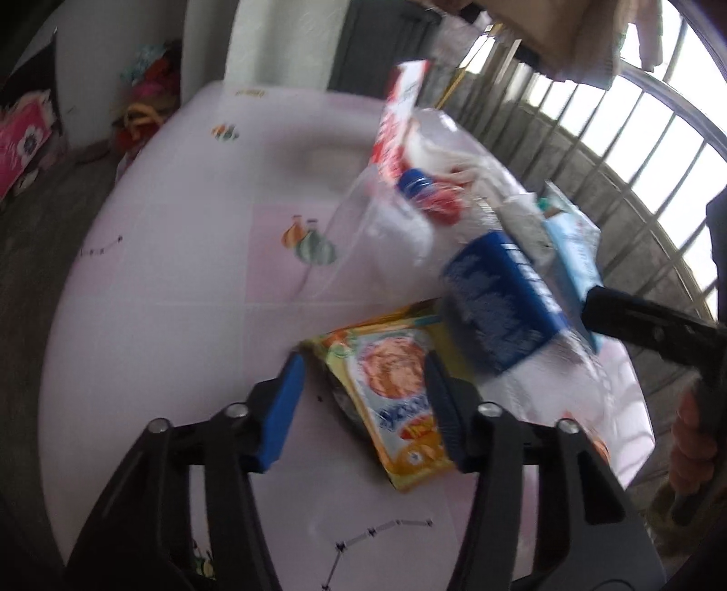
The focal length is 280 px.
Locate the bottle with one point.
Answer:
(495, 309)

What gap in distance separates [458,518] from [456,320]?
0.129 m

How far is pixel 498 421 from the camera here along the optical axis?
69 millimetres

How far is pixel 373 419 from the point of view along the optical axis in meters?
0.130

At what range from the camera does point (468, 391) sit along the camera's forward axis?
0.088 meters

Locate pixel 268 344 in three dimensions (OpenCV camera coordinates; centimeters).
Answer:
(-5.4, 3.0, 15.0)

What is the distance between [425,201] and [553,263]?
130mm

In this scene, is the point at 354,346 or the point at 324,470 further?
the point at 354,346

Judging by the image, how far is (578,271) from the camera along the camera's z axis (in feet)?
0.642

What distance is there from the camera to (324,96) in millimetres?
448

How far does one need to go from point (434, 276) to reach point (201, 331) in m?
0.171

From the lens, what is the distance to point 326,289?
183 millimetres

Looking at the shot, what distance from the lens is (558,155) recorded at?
0.904 m

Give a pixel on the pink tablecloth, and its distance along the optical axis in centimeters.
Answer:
[182, 273], 15.8 centimeters

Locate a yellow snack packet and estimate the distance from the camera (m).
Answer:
[390, 391], 0.142 m

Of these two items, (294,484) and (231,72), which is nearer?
(294,484)

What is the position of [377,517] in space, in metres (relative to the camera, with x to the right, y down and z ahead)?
(0.007, 0.114, 0.107)

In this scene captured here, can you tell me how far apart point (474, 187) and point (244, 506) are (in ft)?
0.986

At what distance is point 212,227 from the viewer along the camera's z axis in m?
0.187

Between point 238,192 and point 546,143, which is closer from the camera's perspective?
point 238,192
